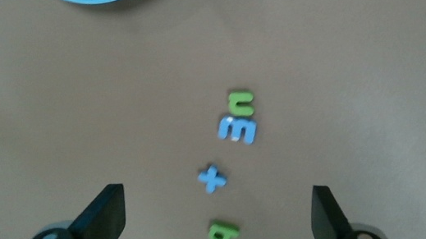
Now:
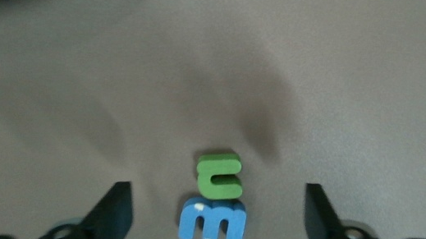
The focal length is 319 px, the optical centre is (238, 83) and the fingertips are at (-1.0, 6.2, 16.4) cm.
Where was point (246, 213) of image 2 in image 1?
[256, 123]
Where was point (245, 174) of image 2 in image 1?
[256, 102]
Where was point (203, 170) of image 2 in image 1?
[232, 98]
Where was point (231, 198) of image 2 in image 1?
[247, 115]
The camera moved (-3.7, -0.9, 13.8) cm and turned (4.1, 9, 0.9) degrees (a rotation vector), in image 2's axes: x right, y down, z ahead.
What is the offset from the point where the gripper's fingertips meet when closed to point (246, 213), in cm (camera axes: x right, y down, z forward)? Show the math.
In image 1: (256, 123)
Lens distortion: small
Without the rotation = (256, 123) rotated by (-4.1, -9, -0.9) degrees = (206, 147)
Parallax in y = 147 - 213 = -66 px
Pixels from centre = 147 - 83 = 64 px
Depth = (focal length * move down - pixels from centre * move ahead) / parallax = (319 * (-0.9) - 64 * 13.8) / (-66) = (-287.1 - 883.2) / (-66) = -1170.3 / (-66) = 17.7 cm
Right of the camera = (x - centre x) * depth / focal length = (246 - 238) * 17.7 / 319 = 0.4 cm
Down from the camera = (y - centre y) * depth / focal length = (213 - 83) * 17.7 / 319 = 7.2 cm
From the fingertips = (right, down, depth) - fingertips = (0.4, 7.2, 17.7) - (-1.0, 6.2, 16.4) = (1.4, 1.0, 1.3) cm
Between the fingers? maybe
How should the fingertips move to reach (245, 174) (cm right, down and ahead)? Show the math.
In image 1: (256, 102)
Lens distortion: small
Without the rotation = (256, 102) rotated by (-4.1, -9, -0.9) degrees = (206, 125)
Parallax in y = 125 - 174 = -49 px
Pixels from centre = 125 - 83 = 42 px
Depth = (focal length * move down - pixels from centre * move ahead) / parallax = (319 * (-0.9) - 42 * 13.8) / (-49) = (-287.1 - 579.6) / (-49) = -866.7 / (-49) = 17.7 cm
Right of the camera = (x - centre x) * depth / focal length = (245 - 238) * 17.7 / 319 = 0.4 cm
Down from the camera = (y - centre y) * depth / focal length = (174 - 83) * 17.7 / 319 = 5.0 cm
From the fingertips = (right, down, depth) - fingertips = (0.4, 5.0, 17.7) - (-1.0, 6.2, 16.4) = (1.4, -1.2, 1.3) cm
Between the fingers? maybe
